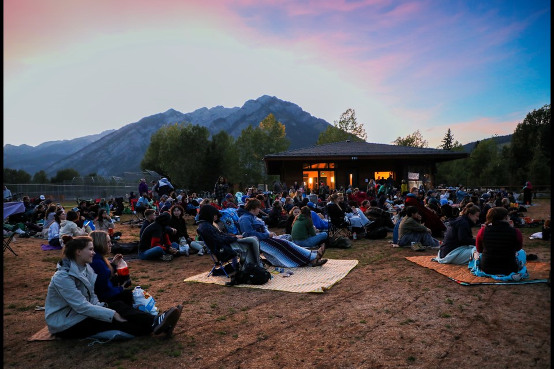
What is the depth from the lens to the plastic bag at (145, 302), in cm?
400.4
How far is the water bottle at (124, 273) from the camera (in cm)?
437.1
